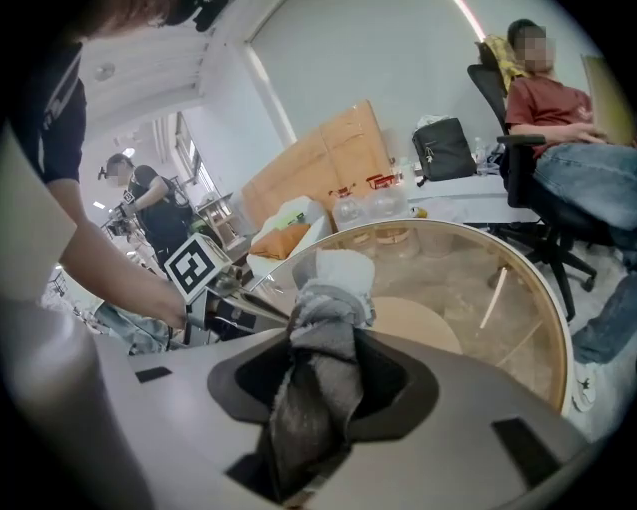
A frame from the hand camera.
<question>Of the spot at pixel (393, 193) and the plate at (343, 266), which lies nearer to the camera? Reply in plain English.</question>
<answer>It's the plate at (343, 266).</answer>
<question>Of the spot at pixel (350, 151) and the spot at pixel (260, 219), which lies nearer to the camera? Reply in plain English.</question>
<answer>It's the spot at pixel (350, 151).</answer>
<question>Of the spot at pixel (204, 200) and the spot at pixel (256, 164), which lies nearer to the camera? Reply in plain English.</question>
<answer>It's the spot at pixel (256, 164).</answer>
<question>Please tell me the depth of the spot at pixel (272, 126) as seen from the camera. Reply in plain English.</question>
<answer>Around 142 centimeters.</answer>
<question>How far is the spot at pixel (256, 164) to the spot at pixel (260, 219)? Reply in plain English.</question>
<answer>About 82 centimeters apart.</answer>
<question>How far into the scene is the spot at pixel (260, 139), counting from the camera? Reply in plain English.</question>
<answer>Around 159 centimeters.</answer>
